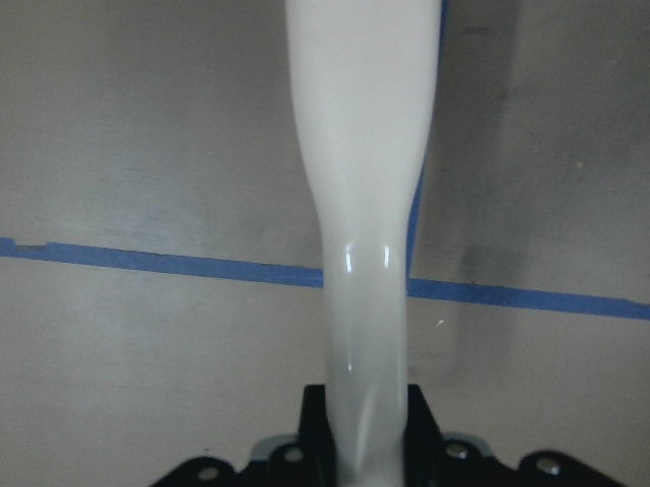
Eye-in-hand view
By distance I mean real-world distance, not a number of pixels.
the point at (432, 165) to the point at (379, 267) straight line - 10.8 cm
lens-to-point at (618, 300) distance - 23.6 cm
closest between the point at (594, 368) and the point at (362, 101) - the point at (362, 101)
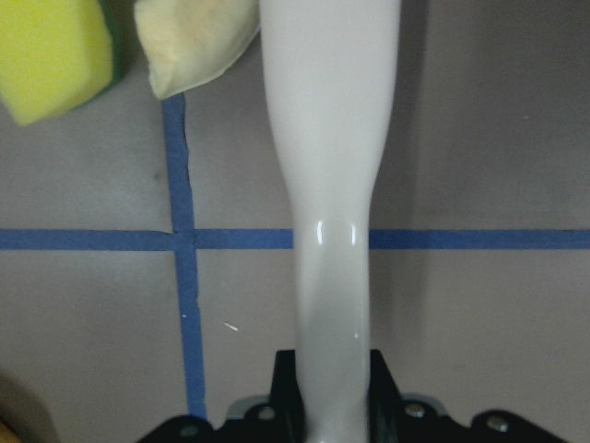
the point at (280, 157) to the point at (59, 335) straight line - 15.6 cm
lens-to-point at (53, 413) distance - 22.1 cm
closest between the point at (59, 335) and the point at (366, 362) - the point at (366, 362)
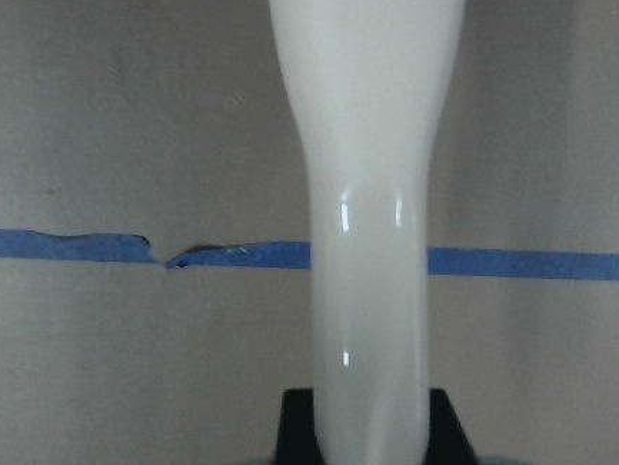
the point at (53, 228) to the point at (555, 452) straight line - 19.9 cm
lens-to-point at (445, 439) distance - 13.6 cm
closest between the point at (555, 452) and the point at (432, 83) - the point at (432, 83)
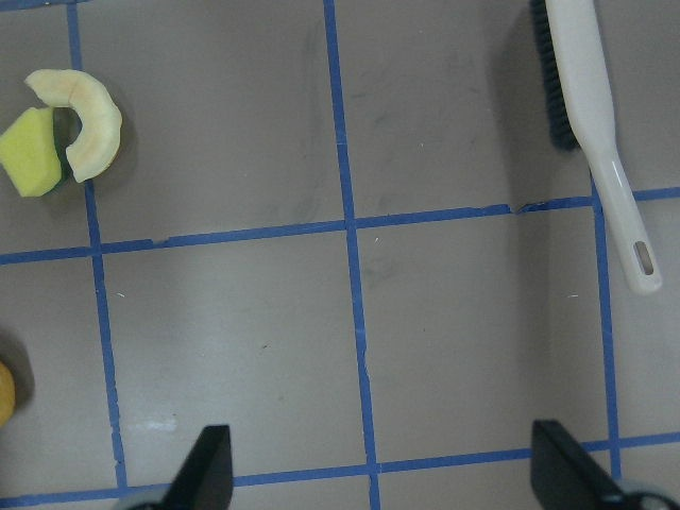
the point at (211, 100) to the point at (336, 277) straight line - 20.6 cm
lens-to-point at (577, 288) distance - 47.3 cm
